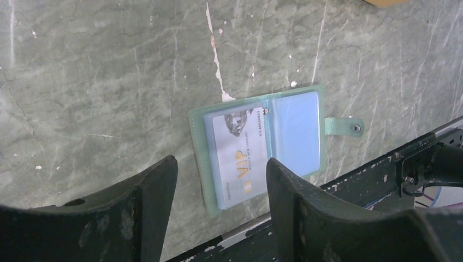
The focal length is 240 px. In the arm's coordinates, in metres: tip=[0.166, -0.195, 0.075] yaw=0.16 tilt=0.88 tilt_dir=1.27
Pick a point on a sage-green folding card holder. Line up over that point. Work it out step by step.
Sage-green folding card holder: at (248, 130)
Where the gripper would land: (186, 142)
Gap right in the picture: about 0.054 m
Gap up in the picture: about 0.009 m
Picture right, in the arm's axes = (cos(yaw), sin(yaw)) = (cos(0.16), sin(0.16)) = (0.987, 0.159)
Picture up, in the arm's axes = (-sin(yaw), cos(yaw)) = (-0.159, 0.987)
Move = gap right * picture right + gap up * picture up = 0.054 * (0.987, 0.159) + 0.009 * (-0.159, 0.987) = (0.052, 0.017) m
Target = tip + move = (0.166, -0.195) + (0.052, 0.017) = (0.218, -0.178) m
Length of the move = sqrt(0.052^2 + 0.017^2) = 0.055 m
Already lined up (within 0.02 m)? 0.055 >= 0.02, so no
